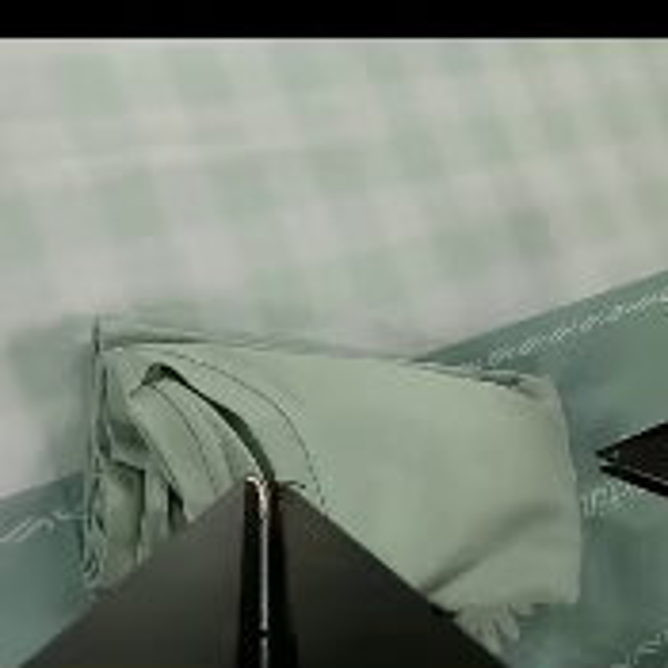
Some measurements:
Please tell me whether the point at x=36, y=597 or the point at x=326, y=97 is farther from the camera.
the point at x=326, y=97
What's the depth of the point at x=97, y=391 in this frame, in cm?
47.1 cm
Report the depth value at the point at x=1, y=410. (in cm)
45.0 cm
